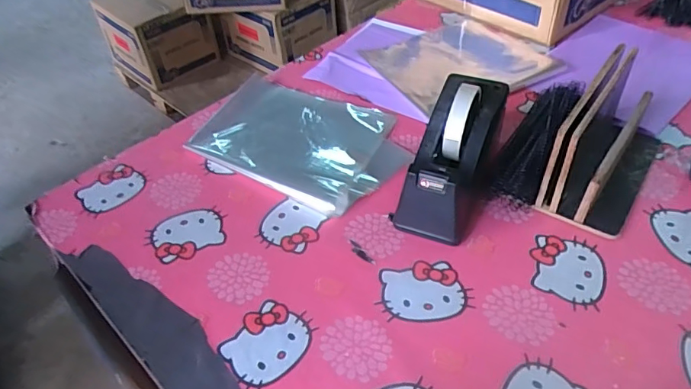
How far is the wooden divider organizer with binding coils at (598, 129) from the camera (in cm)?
57.0
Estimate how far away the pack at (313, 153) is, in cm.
69.2
